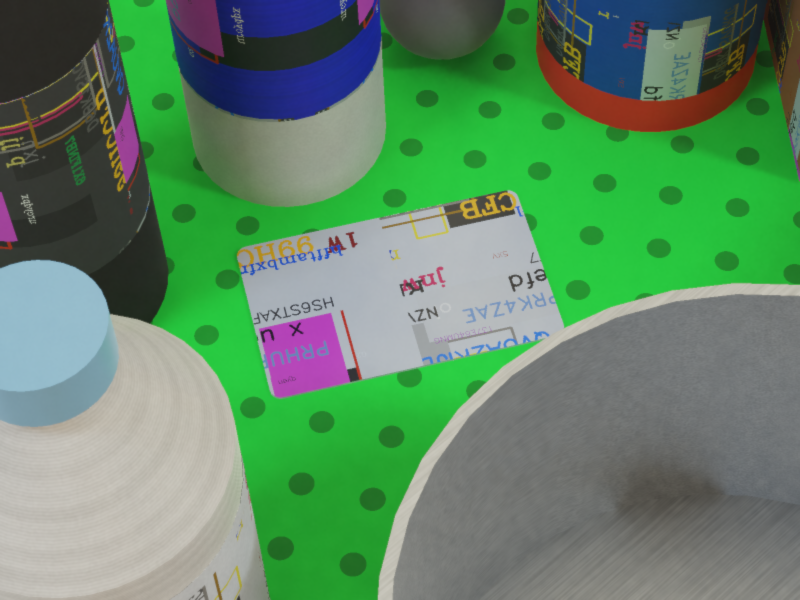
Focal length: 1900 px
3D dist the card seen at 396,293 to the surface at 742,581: 13 cm
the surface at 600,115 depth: 58 cm
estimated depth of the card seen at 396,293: 55 cm
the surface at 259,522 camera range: 51 cm
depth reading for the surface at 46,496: 37 cm
